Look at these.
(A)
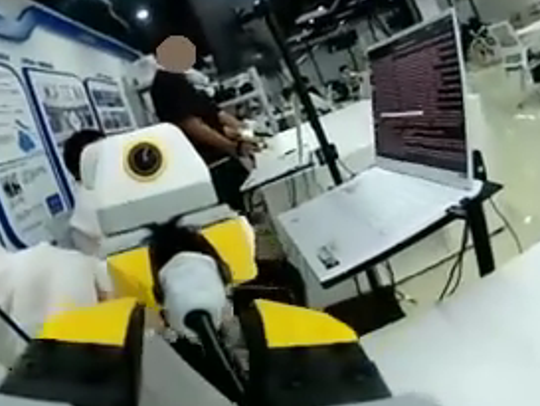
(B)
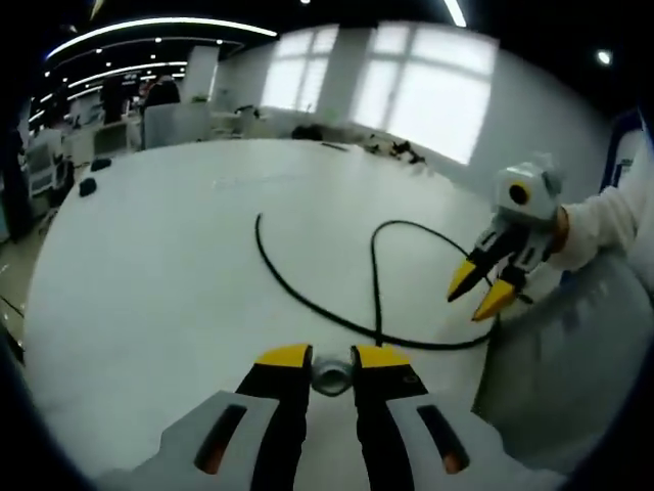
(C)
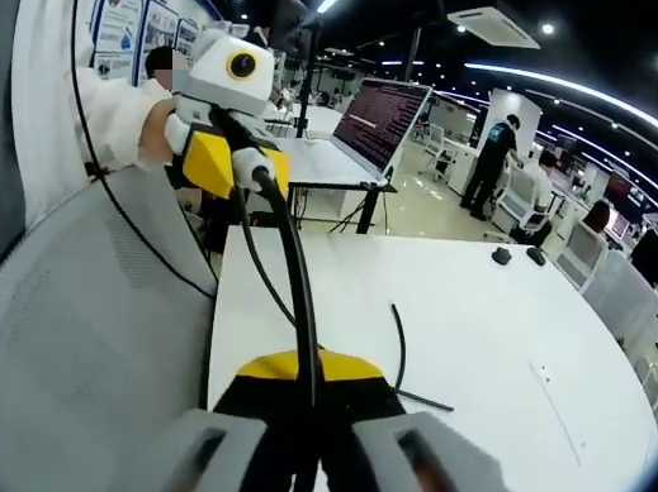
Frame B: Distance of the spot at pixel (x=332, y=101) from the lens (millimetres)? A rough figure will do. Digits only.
2447
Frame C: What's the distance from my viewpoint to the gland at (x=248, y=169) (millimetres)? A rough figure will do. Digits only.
131
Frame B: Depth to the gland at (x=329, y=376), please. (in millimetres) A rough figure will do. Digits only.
90
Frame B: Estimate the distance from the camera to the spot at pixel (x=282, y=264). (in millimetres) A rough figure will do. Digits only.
276
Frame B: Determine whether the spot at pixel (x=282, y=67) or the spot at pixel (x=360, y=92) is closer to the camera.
spot at pixel (x=360, y=92)
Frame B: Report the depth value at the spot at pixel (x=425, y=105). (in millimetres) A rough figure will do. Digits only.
1811
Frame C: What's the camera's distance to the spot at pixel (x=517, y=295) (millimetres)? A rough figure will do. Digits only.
585
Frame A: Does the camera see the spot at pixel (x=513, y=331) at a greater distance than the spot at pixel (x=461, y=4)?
No.
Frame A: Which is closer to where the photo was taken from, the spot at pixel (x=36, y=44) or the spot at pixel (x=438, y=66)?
spot at pixel (x=438, y=66)
